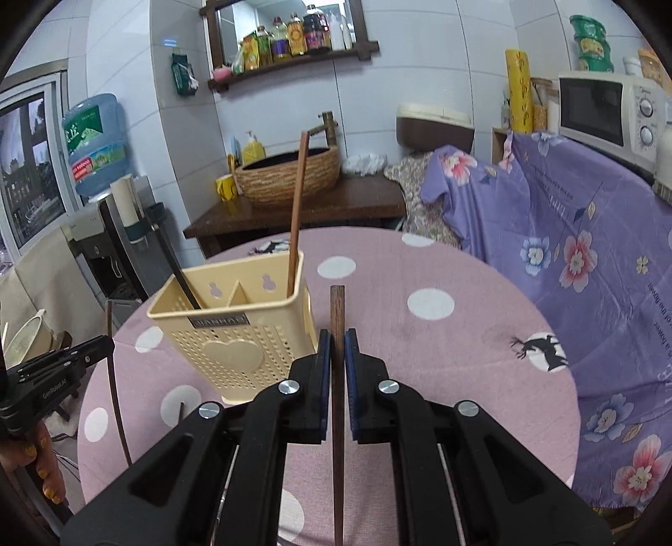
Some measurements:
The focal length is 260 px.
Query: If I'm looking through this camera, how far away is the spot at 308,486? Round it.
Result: From the lens, the spot at 308,486 is about 18 centimetres away.
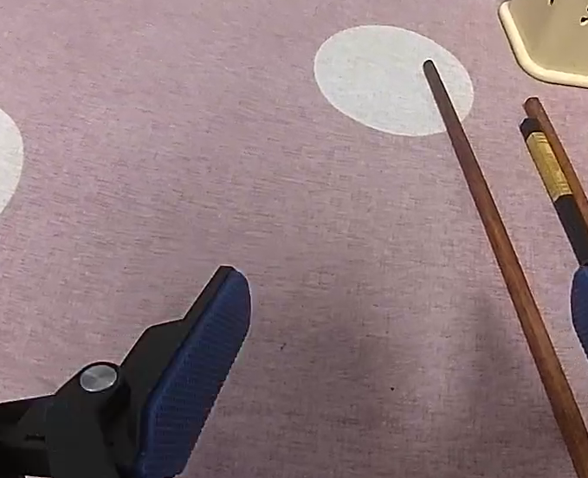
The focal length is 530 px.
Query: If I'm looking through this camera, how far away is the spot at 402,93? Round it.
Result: From the lens, the spot at 402,93 is about 21 centimetres away.
